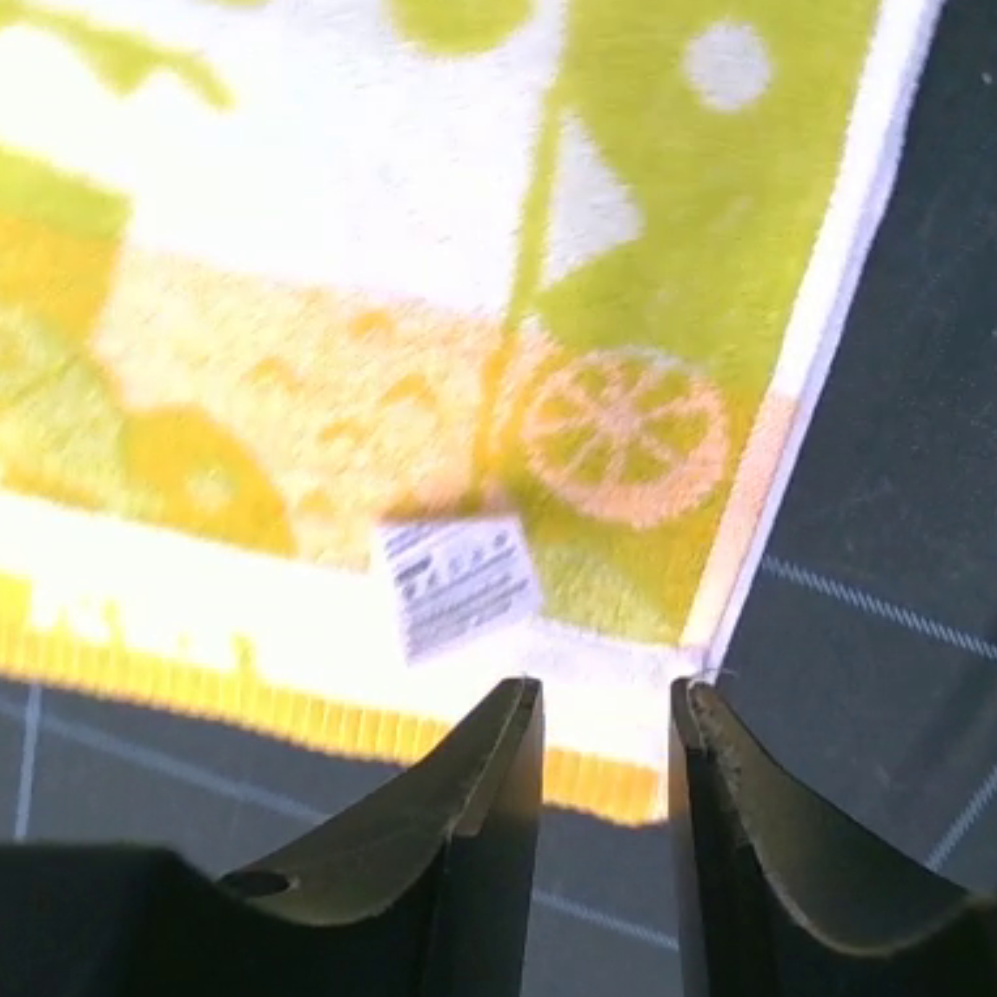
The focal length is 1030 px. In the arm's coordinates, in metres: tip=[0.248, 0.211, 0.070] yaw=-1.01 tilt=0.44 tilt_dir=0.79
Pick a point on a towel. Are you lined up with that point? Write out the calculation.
Towel: at (194, 270)
Going straight down, the gripper lands at: (637, 549)
Gap right in the picture: about -0.081 m
Gap up in the picture: about 0.052 m
Picture right, in the arm's axes = (cos(yaw), sin(yaw)) = (cos(-1.01), sin(-1.01)) = (0.532, -0.847)
Picture up, in the arm's axes = (-sin(yaw), cos(yaw)) = (0.847, 0.532)
Move = gap right * picture right + gap up * picture up = -0.081 * (0.532, -0.847) + 0.052 * (0.847, 0.532) = (0.001, 0.096) m
Goal = tip + move = (0.248, 0.211) + (0.001, 0.096) = (0.249, 0.307) m
Length of the move = sqrt(0.001^2 + 0.096^2) = 0.096 m
Lined up (within 0.02 m)? 0.096 >= 0.02, so no
